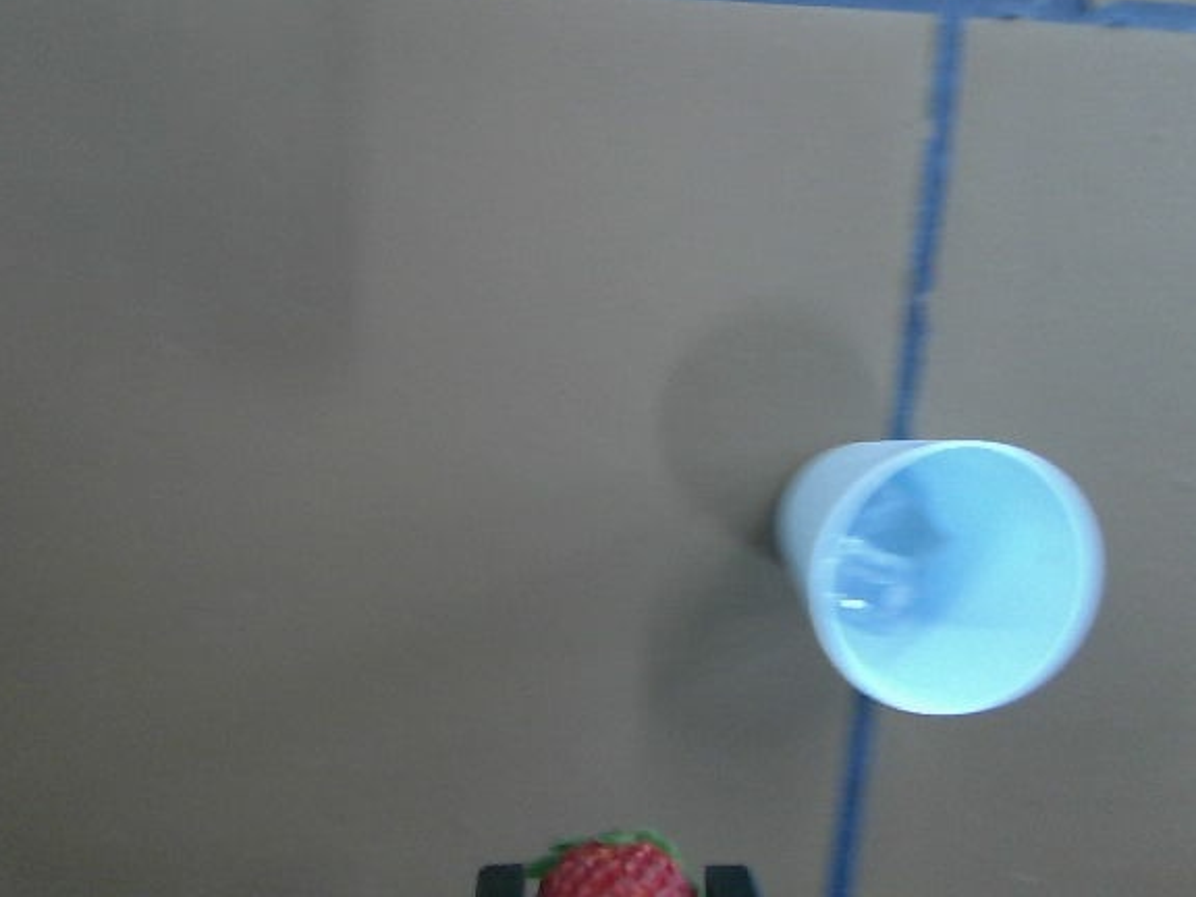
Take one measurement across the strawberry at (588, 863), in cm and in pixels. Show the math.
Actual size ≈ 2.3 cm
Edges: (532, 863), (680, 863)
Size in pixels = 680 - 532 = 148 px
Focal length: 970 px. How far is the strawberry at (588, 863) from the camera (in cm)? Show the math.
Distance = focal length · actual size / size in pixels = 970 · 2.3 / 148 = 15.1 cm
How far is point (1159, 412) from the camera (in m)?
0.347
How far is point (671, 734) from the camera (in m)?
0.352
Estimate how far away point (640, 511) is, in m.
0.346
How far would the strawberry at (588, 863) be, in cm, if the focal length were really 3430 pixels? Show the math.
Distance = focal length · actual size / size in pixels = 3430 · 2.3 / 148 = 53.3 cm
